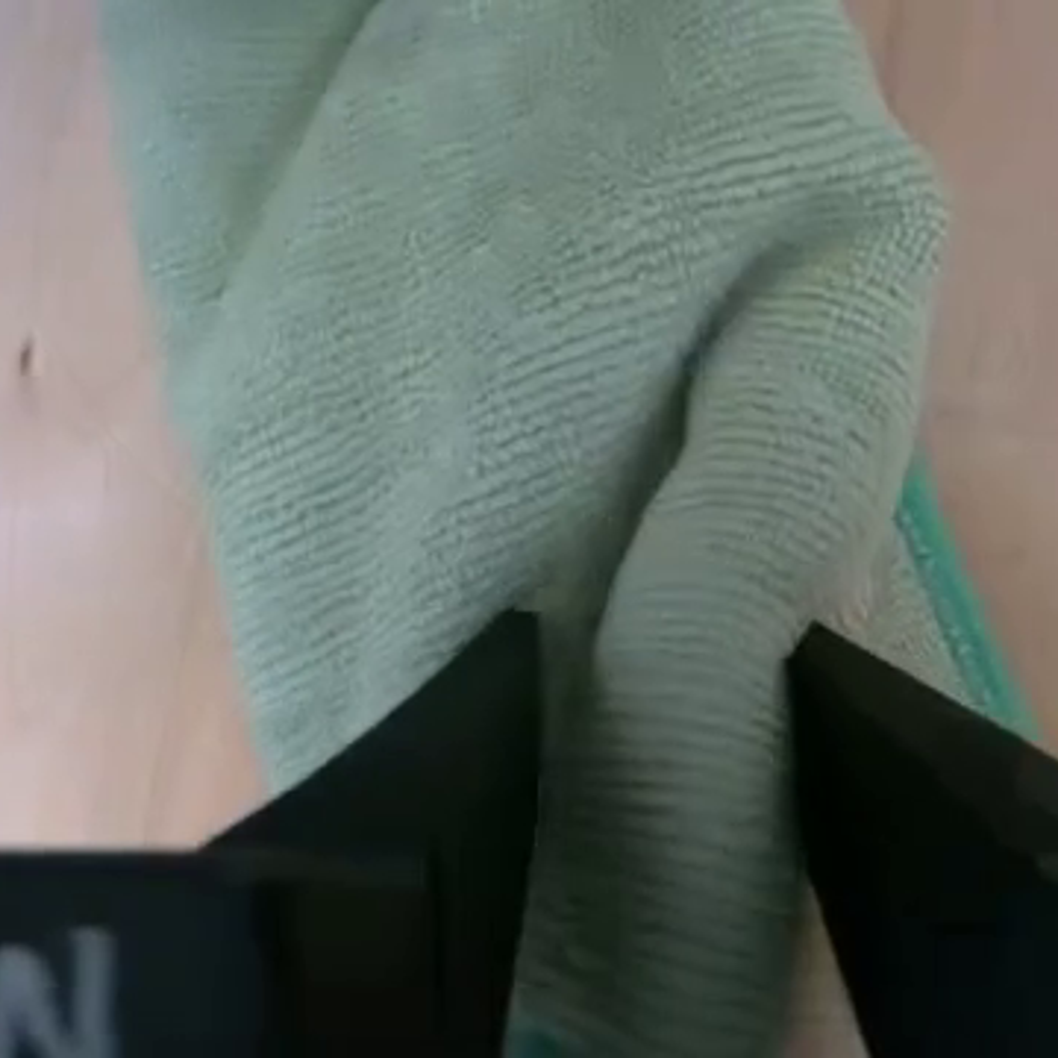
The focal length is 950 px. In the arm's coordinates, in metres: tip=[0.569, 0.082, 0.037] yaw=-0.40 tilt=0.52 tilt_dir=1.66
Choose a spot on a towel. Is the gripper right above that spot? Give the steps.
Towel: pixel (709, 530)
Spot straight below the gripper: (646, 689)
Error right in the image ≈ 0.008 m
Error up in the image ≈ 0.017 m
Image right, in the arm's axes = (cos(yaw), sin(yaw)) = (cos(-0.40), sin(-0.40)) = (0.921, -0.389)
Image up, in the arm's axes = (-sin(yaw), cos(yaw)) = (0.389, 0.921)
Move = error right × image right + error up × image up = 0.008 × (0.921, -0.389) + 0.017 × (0.389, 0.921) = (0.014, 0.013) m
Target = tip + move = (0.569, 0.082) + (0.014, 0.013) = (0.583, 0.095) m
Length of the move = √(0.014² + 0.013²) = 0.019 m
Lined up (within 0.02 m)? 0.019 < 0.02, so yes
